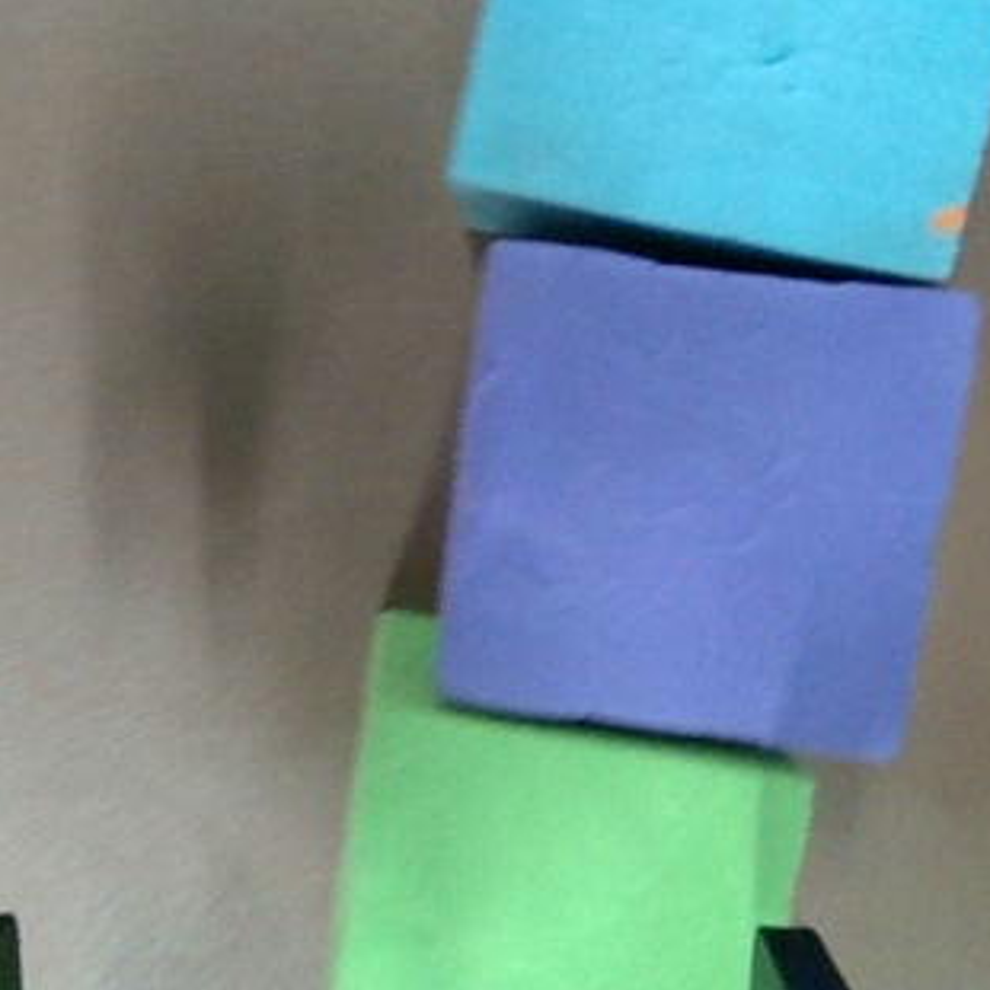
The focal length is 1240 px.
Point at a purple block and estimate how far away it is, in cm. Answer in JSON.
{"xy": [707, 458], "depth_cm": 15.2}
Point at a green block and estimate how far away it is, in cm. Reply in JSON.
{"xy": [560, 889], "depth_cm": 16.3}
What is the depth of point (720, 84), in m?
0.145
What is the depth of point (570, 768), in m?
0.161
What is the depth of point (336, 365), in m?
0.205
